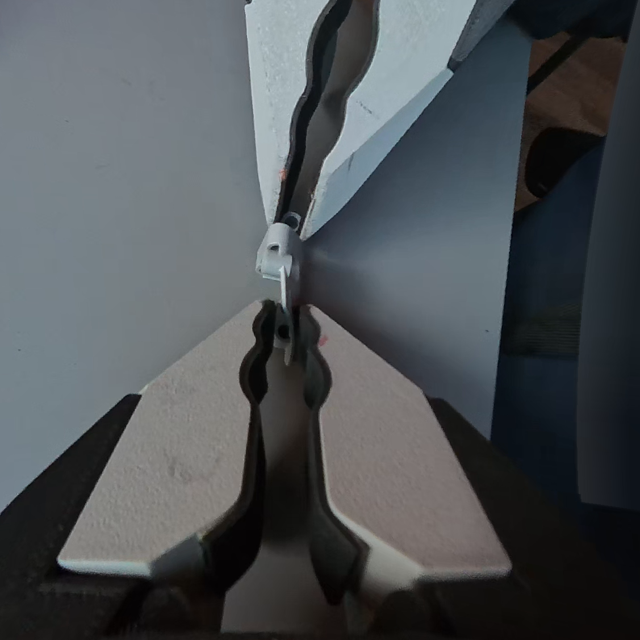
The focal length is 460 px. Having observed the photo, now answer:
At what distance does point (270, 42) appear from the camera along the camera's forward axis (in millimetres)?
139

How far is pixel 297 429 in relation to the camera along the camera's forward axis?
14.7cm

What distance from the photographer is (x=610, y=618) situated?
0.191 feet

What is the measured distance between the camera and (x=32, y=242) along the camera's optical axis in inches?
5.17

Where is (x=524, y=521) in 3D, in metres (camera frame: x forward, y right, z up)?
(0.071, 0.031, -0.031)

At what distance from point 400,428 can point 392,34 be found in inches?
4.30

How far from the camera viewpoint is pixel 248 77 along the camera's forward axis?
0.18m

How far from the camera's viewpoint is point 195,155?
16.3cm

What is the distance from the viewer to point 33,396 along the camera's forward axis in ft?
0.39

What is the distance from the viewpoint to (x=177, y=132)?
0.534 ft

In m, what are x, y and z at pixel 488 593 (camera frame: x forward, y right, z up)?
(0.060, 0.022, -0.037)

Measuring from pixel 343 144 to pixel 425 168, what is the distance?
7.7cm

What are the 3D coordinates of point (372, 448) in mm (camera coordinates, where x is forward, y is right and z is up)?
(83, 9, -24)

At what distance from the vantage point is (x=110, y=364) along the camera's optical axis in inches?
5.10
